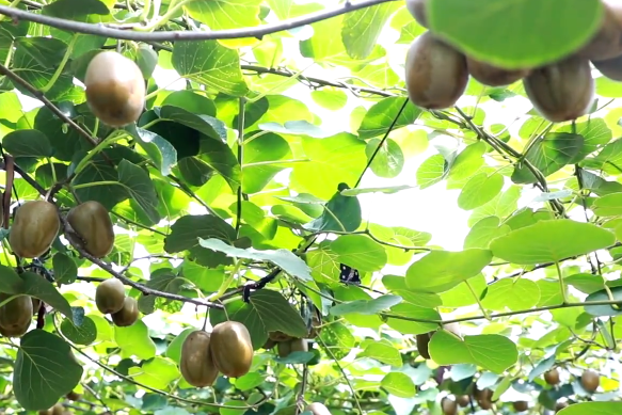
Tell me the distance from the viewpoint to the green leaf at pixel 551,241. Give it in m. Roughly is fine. 1.00
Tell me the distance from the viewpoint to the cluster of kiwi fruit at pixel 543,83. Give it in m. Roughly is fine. 0.75
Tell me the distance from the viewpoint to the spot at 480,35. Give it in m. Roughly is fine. 0.60
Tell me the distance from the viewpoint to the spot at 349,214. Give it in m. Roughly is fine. 1.34
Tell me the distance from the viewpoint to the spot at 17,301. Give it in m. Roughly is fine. 1.37
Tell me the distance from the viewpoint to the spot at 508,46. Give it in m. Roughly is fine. 0.60
